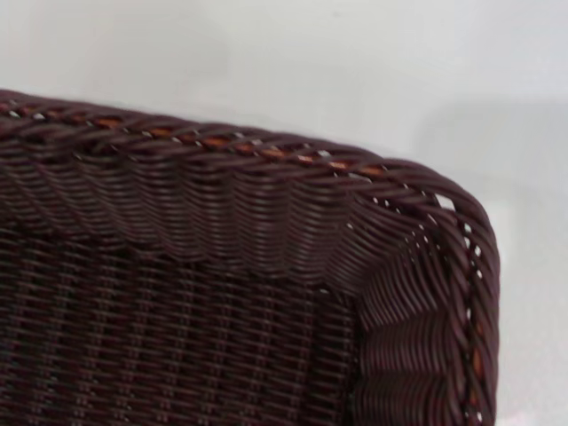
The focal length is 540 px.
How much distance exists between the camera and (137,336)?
26.6 cm

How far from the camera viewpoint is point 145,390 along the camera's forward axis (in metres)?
0.260

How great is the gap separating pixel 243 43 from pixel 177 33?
0.039 m

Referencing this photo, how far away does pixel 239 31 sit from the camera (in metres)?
0.317

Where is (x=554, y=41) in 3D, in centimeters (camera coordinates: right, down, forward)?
(14.7, -9.7, 30.2)

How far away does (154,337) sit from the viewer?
0.871ft

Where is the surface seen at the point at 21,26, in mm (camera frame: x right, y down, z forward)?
(-159, -111, 321)

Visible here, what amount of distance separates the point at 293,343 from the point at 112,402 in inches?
3.58

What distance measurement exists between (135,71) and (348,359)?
200mm

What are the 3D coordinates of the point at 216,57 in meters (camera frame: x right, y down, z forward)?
(-0.043, -0.091, 0.314)

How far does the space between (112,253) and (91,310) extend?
29 mm

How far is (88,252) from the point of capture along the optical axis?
272 mm

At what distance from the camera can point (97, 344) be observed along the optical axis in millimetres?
266

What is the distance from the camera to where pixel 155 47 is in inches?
12.46

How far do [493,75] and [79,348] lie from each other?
0.261 metres

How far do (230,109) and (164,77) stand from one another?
0.146ft

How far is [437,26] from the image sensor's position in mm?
307

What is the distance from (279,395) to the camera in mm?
260
